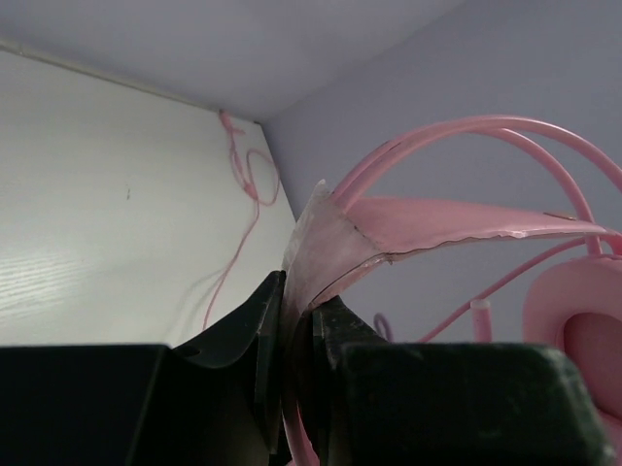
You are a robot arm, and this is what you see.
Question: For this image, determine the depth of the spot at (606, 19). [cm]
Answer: 64.8 centimeters

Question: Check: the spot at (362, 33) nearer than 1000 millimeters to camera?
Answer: Yes

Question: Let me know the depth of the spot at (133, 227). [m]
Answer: 0.529 meters

